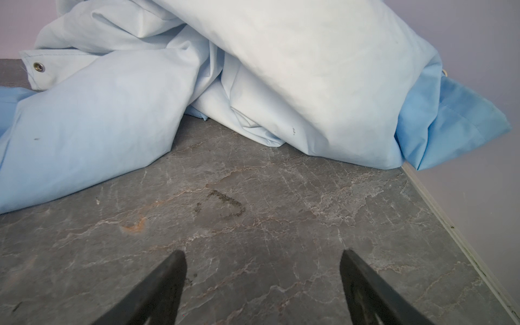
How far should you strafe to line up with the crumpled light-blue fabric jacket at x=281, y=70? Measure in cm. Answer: right: 1.7 centimeters
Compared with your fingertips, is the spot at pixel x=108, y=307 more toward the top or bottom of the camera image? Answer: bottom
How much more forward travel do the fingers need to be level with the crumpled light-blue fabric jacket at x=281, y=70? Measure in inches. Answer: approx. 3.8 inches
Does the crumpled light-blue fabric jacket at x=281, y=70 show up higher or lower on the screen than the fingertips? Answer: higher
